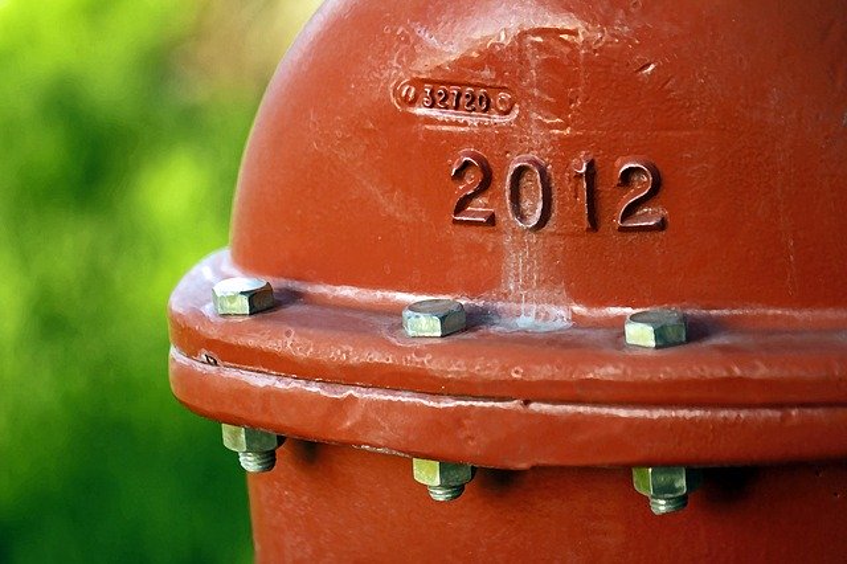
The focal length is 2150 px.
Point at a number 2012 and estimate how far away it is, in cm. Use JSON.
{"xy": [543, 204], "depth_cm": 90.0}
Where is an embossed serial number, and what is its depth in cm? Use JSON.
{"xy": [454, 98], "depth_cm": 91.5}
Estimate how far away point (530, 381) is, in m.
0.86
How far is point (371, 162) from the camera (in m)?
0.93
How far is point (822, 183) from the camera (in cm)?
87.5
